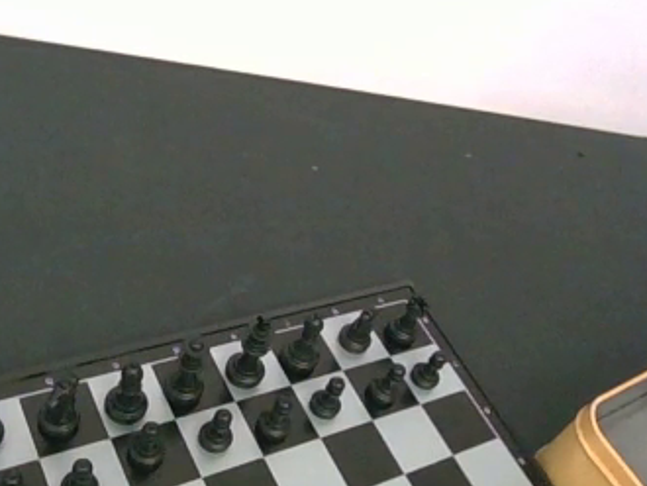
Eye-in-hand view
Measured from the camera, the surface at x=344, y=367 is 0.399 meters away.
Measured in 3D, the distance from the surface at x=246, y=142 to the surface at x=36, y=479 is 0.286 meters.
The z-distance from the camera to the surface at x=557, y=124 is 0.680 meters.
